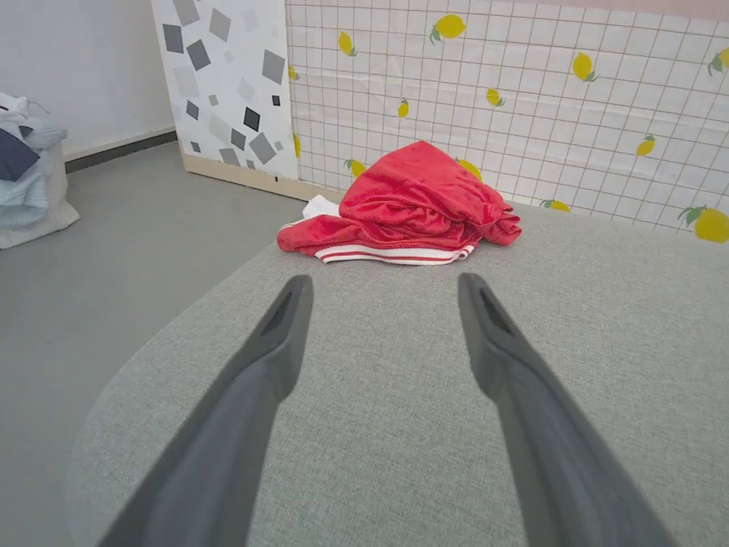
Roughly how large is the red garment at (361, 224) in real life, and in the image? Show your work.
Actual span ~ 22.8 cm
Opposite edges: (283, 249), (486, 185)
Span in pixels = sqrt((486 - 283)**2 + (249 - 185)**2) = 213 px
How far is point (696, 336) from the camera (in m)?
0.285
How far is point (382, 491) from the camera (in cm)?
20.5
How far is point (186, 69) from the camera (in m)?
1.245
